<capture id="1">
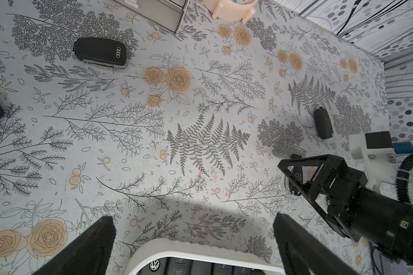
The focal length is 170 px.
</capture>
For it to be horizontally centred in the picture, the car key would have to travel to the right.
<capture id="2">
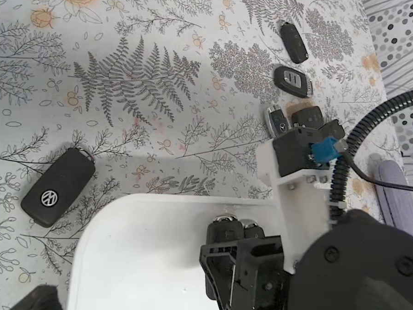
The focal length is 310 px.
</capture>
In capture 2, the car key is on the right.
